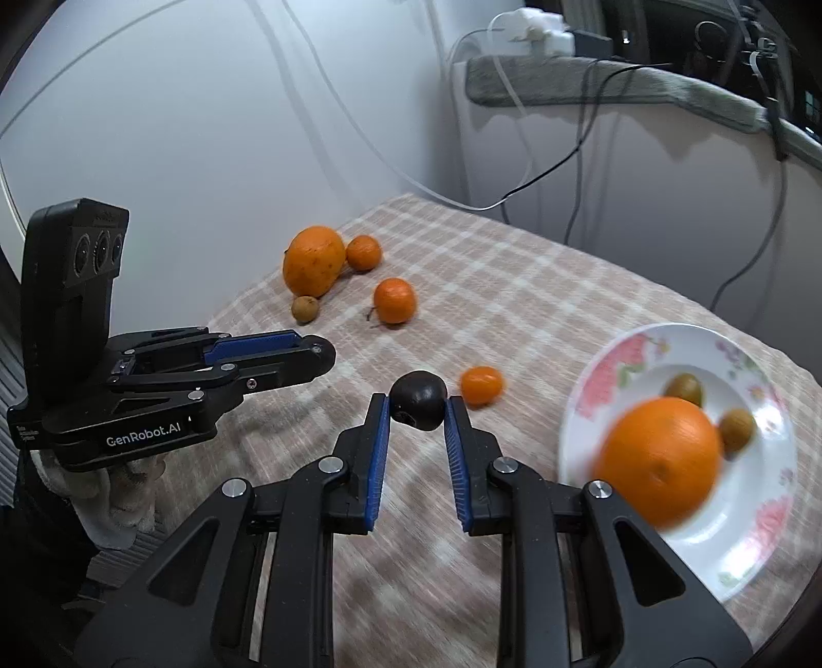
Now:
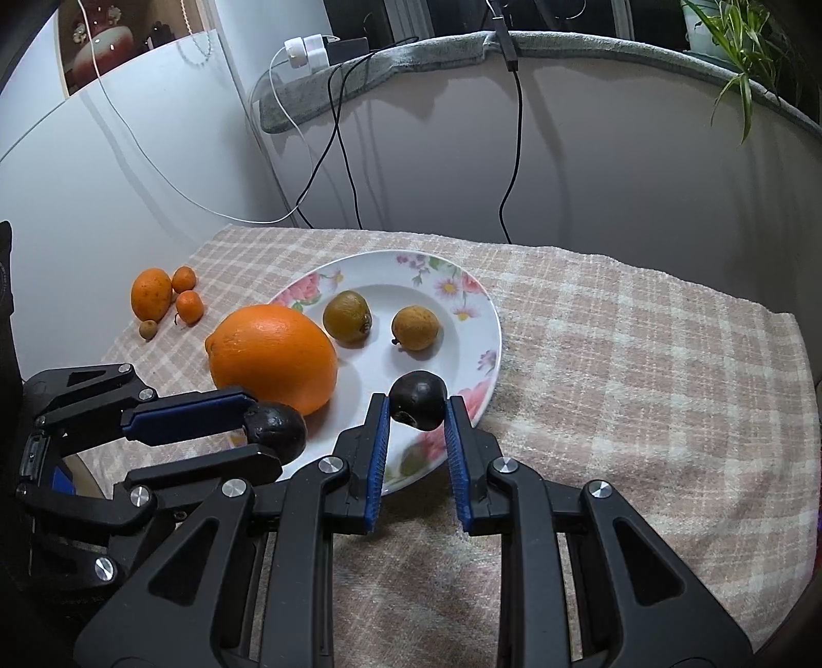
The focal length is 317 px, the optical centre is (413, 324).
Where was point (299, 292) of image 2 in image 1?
[624, 354]
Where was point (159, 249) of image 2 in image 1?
[317, 200]
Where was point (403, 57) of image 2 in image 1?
[678, 89]
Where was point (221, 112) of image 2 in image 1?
[416, 60]
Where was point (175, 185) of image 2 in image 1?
[352, 128]
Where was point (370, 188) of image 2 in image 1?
[585, 203]
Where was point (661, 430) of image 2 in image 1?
out of view
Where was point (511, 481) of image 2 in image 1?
on the gripper
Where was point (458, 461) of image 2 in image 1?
on the gripper
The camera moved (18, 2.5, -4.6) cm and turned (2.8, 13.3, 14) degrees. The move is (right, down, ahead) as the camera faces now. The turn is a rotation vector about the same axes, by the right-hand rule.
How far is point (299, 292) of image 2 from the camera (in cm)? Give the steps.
Match in image 1: (624, 354)
Lens distortion: too large to triangulate
Depth by eye ≈ 23.5 cm
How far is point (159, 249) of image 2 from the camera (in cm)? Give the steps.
Match in image 1: (317, 200)
Lens distortion: too large to triangulate
Depth by eye ≈ 39.4 cm
